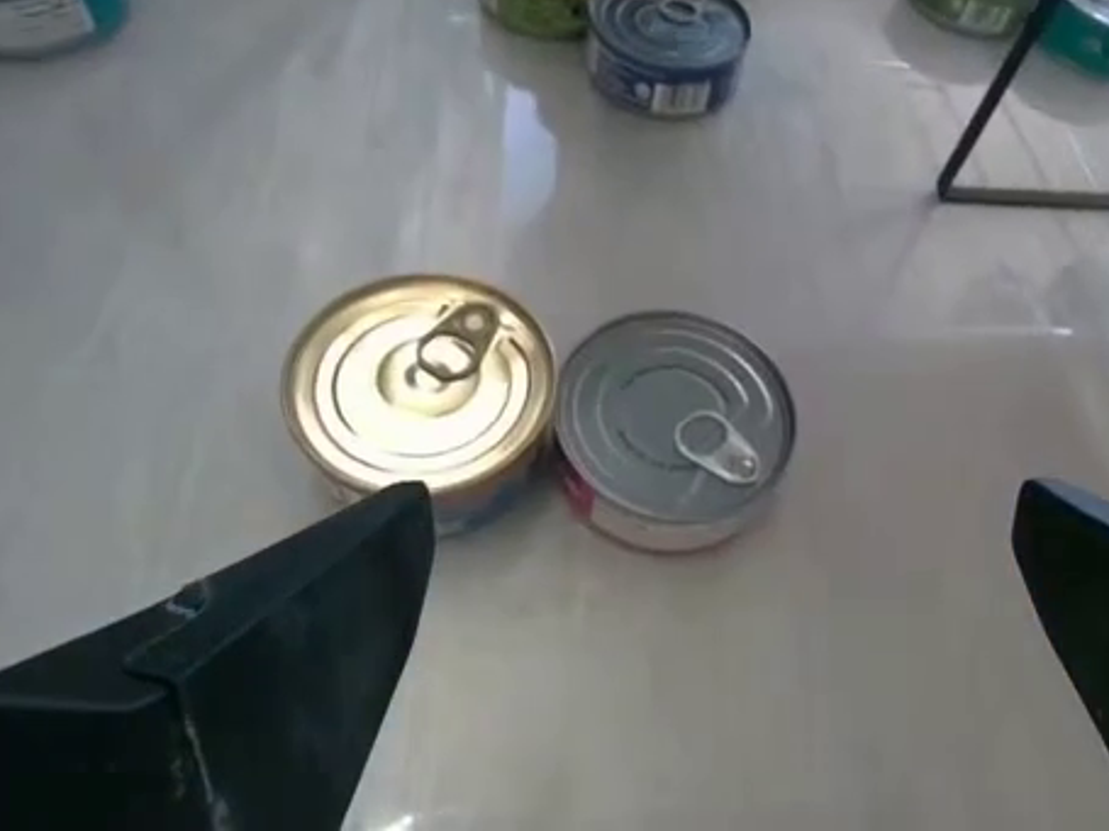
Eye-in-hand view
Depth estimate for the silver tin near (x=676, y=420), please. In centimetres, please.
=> 27.3cm.
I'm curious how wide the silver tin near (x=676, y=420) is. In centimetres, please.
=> 8.2cm.
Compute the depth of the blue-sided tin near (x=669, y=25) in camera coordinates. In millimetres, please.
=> 408mm.
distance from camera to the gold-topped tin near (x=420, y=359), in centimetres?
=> 26.3cm.
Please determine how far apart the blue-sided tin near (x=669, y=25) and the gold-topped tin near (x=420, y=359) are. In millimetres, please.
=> 244mm.
